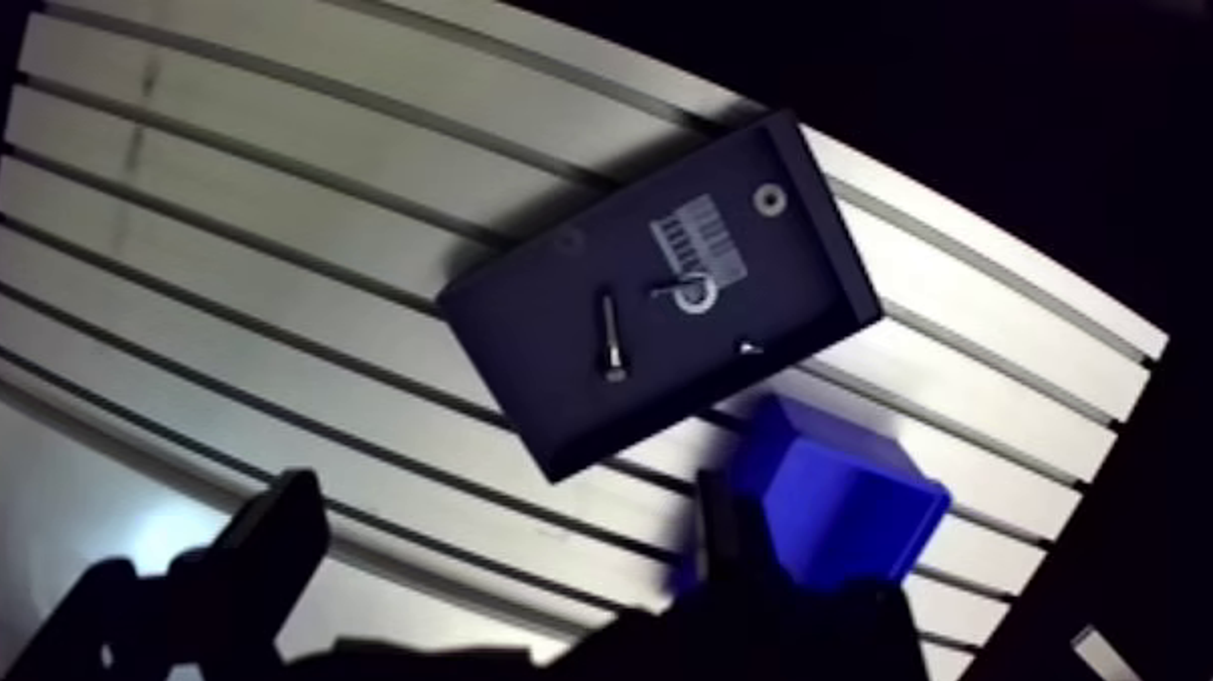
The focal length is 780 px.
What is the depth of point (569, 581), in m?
0.493
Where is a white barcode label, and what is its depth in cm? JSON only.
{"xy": [690, 232], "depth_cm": 40.9}
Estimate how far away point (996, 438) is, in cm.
46.4
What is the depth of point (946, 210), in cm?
41.2
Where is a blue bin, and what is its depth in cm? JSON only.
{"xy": [855, 508], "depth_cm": 47.4}
